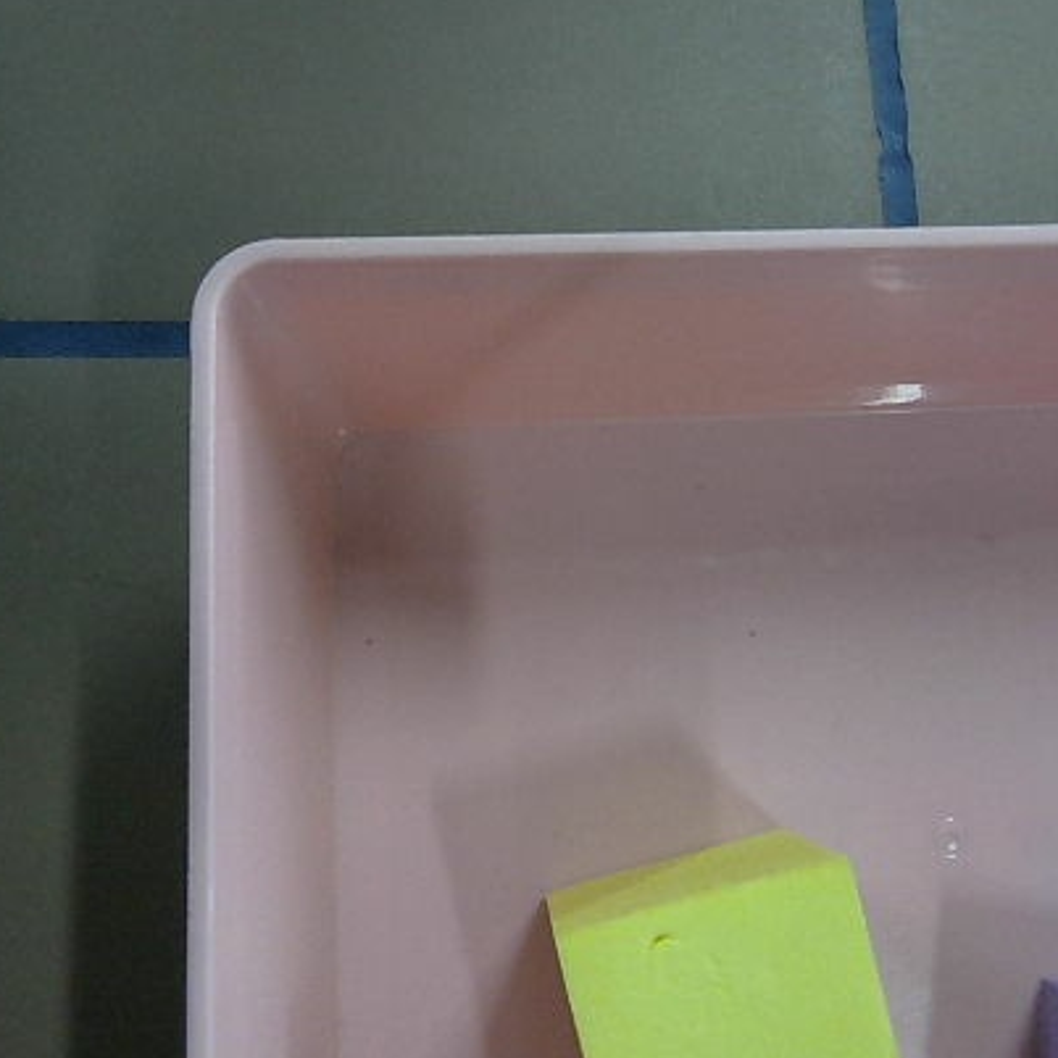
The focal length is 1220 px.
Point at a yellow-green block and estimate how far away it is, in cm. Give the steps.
Location: (719, 961)
Edge pixels: (574, 1019), (870, 946)
Size in pixels = √((870 - 574)² + (1019 - 946)²) = 305 px
Real size ≈ 6.0 cm
Distance = focal length · real size / size in pixels = 1220 · 6.0 / 305 = 24.0 cm
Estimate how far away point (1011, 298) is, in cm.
26.2
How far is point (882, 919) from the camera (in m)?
0.30
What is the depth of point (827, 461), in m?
0.33
